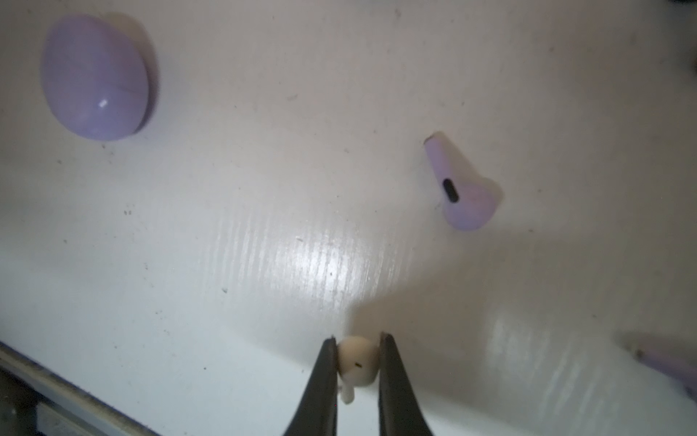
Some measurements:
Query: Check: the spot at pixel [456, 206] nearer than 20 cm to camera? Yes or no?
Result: Yes.
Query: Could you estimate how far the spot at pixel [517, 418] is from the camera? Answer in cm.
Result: 9.4 cm.
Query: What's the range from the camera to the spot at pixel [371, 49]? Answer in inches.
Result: 3.5 in.
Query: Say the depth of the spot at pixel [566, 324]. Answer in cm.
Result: 8.6 cm.
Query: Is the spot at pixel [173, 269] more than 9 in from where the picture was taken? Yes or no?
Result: No.
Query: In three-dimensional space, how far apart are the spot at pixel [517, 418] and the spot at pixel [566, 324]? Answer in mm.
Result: 40 mm.
